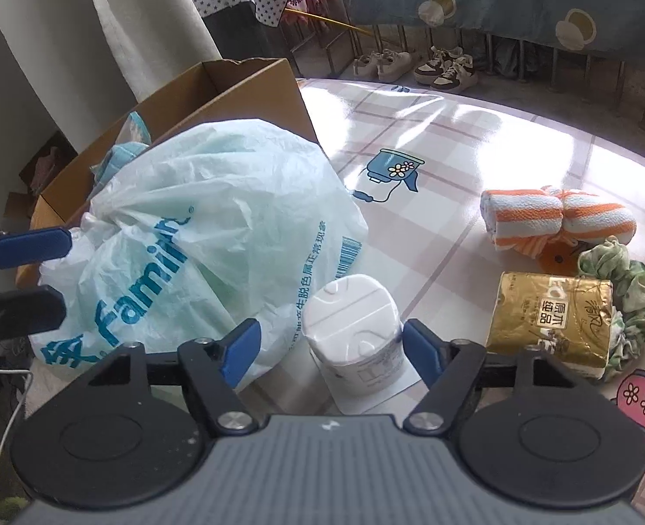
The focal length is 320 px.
(1) Is it the case that pixel [193, 117] is closer to the camera than the orange striped towel?
Solution: No.
(2) From where this photo was taken, how far away is pixel [547, 152]?
Solution: 26.1 centimetres.
(3) Calculate the distance from pixel [367, 71] to the gold tissue pack at [552, 321].
Solution: 141.2 centimetres.
(4) is the camera less than 13 centimetres away from the worktop at [478, 157]
Solution: No.
